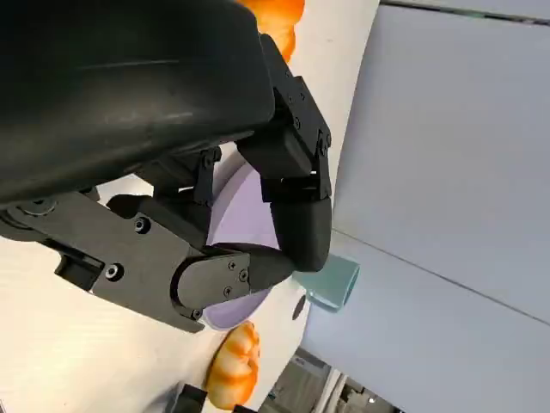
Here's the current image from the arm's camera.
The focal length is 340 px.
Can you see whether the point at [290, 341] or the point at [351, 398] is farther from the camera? point at [351, 398]
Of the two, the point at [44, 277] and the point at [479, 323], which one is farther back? point at [479, 323]
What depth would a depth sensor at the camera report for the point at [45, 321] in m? 0.180
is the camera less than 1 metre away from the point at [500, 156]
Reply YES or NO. YES.
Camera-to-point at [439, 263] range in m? 0.587
